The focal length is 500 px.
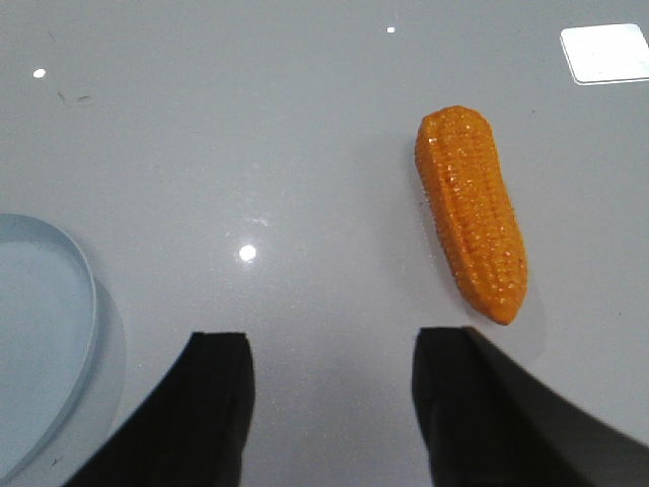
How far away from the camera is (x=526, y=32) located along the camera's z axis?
0.392m

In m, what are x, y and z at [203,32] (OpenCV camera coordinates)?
(-0.103, -0.174, 0.440)

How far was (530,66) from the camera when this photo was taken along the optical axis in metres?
0.372

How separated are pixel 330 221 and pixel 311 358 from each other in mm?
90

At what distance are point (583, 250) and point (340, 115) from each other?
0.185 metres

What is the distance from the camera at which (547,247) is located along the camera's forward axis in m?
0.294

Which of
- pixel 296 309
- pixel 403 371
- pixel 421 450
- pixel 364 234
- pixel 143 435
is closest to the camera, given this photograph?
pixel 143 435

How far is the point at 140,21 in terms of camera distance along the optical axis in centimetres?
45.9

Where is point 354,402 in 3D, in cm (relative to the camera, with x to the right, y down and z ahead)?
(1.7, 8.9, 26.1)

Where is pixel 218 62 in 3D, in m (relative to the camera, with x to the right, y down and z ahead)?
(-0.085, -0.141, 0.417)

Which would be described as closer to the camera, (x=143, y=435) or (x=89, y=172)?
(x=143, y=435)

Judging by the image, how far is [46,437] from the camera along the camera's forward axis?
26.5 cm

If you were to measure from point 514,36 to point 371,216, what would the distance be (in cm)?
19.9

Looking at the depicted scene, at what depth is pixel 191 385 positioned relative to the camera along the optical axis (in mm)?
93

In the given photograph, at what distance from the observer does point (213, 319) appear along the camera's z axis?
294 millimetres

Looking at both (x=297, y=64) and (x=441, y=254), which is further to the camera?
(x=297, y=64)

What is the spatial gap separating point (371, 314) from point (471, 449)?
0.206m

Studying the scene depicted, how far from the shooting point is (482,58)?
38.3 centimetres

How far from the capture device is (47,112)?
40.8 centimetres

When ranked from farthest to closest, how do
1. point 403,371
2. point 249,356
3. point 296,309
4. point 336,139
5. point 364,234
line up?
point 336,139, point 364,234, point 296,309, point 403,371, point 249,356

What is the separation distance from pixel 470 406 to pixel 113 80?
1.368 ft

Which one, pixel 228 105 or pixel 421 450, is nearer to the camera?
pixel 421 450
